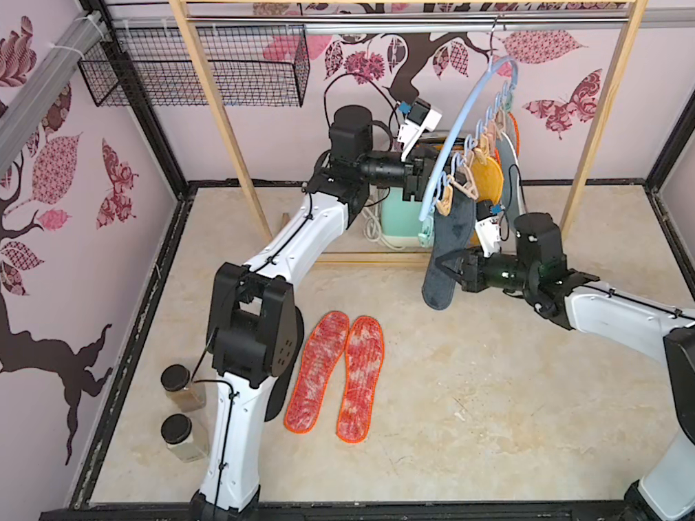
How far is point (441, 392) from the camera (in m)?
0.91
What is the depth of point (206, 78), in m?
0.72
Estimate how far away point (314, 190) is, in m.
0.72
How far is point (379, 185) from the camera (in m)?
0.81
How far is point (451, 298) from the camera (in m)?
0.88
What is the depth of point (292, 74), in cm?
84.3
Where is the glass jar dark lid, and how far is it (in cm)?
(186, 394), 82.3 cm
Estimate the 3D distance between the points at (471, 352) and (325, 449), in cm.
32.0
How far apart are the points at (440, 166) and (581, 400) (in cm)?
54.3
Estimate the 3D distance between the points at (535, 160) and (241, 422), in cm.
81.8
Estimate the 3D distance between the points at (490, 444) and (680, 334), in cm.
45.0
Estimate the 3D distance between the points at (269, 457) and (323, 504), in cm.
12.0
